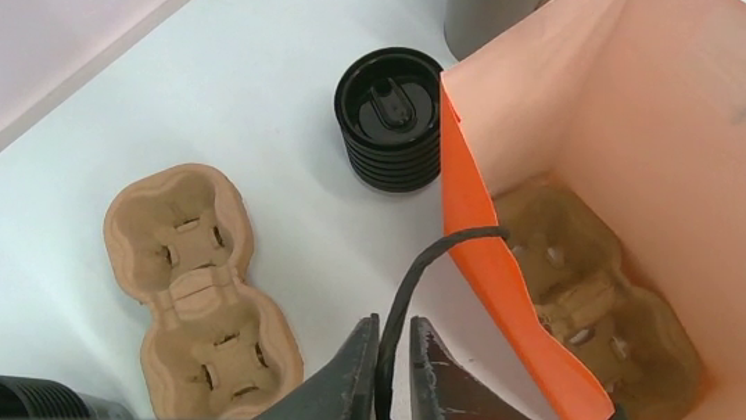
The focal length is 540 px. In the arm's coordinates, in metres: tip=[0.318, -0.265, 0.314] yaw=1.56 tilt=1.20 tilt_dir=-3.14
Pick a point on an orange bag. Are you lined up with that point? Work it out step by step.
Orange bag: at (641, 92)
Spot straight below the gripper: (412, 402)
Gap right in the image ≈ 0.130 m
Gap up in the image ≈ 0.150 m
Image right, in the arm's axes = (cos(yaw), sin(yaw)) = (cos(1.56), sin(1.56)) = (0.011, 1.000)
Image up, in the arm's axes = (-sin(yaw), cos(yaw)) = (-1.000, 0.011)
Move = gap right × image right + gap up × image up = 0.130 × (0.011, 1.000) + 0.150 × (-1.000, 0.011) = (-0.149, 0.132) m
Goal = tip + move = (0.318, -0.265) + (-0.149, 0.132) = (0.169, -0.133) m
Length of the move = √((-0.149)² + 0.132²) = 0.199 m
Lined up (within 0.02 m)? 0.199 ≥ 0.02, so no
